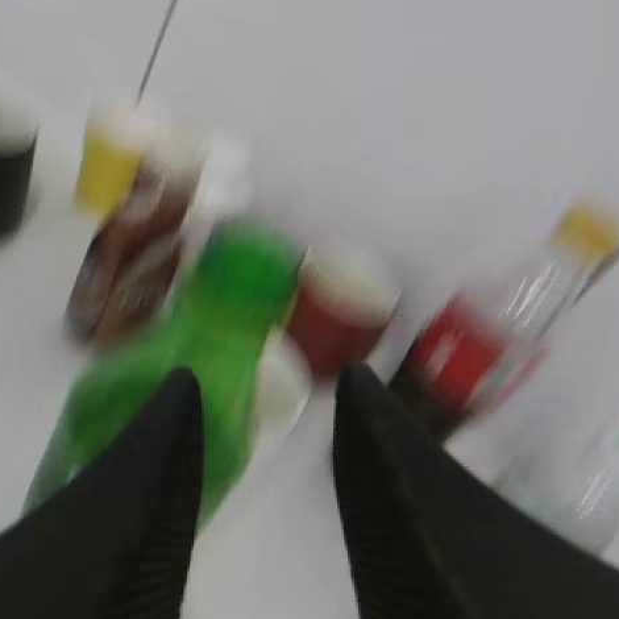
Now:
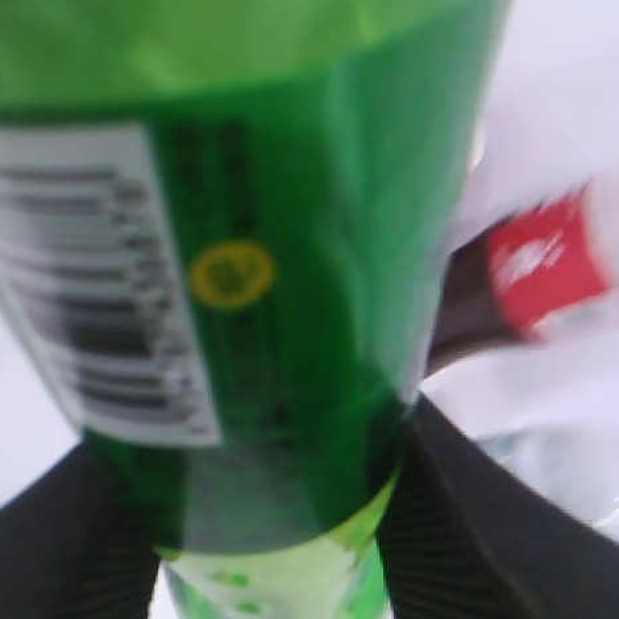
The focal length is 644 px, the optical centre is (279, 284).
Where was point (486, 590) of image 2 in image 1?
on the gripper
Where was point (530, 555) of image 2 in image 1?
on the gripper
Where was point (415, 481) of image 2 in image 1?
on the gripper
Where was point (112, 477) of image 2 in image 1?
on the gripper
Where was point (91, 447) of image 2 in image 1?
on the gripper
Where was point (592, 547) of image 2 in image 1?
on the gripper
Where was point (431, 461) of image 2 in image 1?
on the gripper
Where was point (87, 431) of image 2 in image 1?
on the gripper
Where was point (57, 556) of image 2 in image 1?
on the gripper
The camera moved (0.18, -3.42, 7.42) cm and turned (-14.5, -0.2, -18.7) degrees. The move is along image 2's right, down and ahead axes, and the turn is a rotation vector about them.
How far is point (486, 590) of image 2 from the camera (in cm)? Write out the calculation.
In image 1: it moves with the camera, so can't triangulate
Depth ≈ 6.0 cm
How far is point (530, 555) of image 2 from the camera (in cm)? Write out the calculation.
In image 1: it moves with the camera, so can't triangulate
Depth ≈ 6.6 cm
